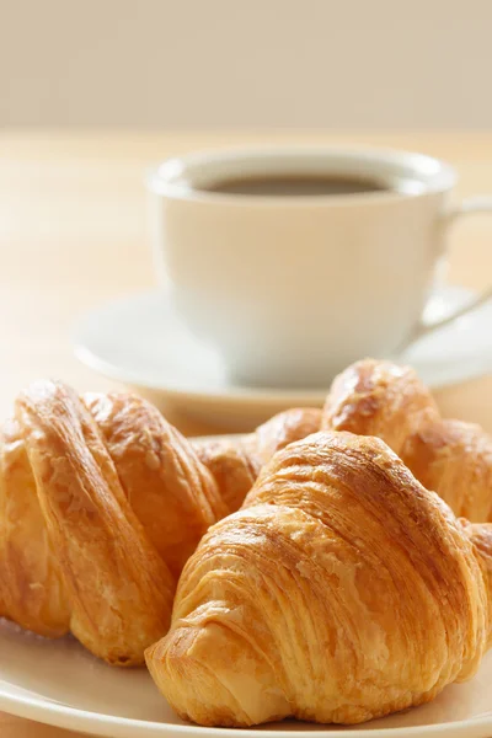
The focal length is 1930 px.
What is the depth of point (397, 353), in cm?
54.8
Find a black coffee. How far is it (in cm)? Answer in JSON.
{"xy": [295, 185], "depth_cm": 56.8}
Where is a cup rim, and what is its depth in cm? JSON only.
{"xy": [367, 158], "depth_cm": 56.4}
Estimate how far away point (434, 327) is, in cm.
54.5
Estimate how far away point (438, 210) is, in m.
0.540
